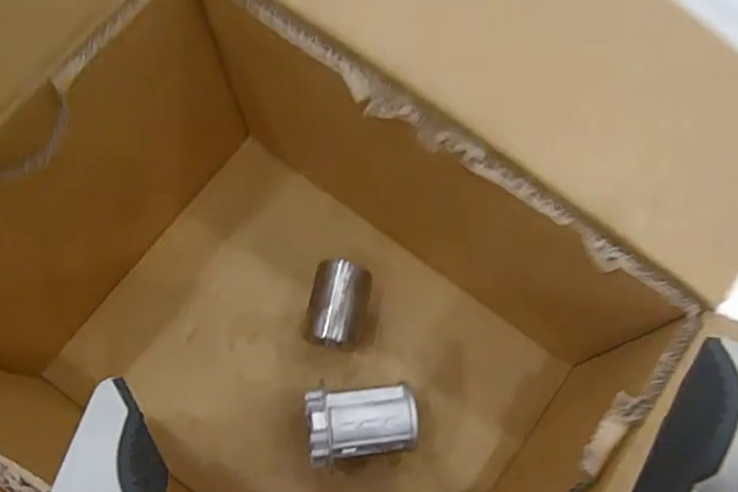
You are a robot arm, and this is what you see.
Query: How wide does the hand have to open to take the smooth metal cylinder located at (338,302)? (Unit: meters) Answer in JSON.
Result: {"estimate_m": 0.038}
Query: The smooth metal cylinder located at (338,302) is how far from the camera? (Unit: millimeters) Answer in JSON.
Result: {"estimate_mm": 358}
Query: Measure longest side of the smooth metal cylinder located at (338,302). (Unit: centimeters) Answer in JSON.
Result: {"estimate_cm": 5.7}
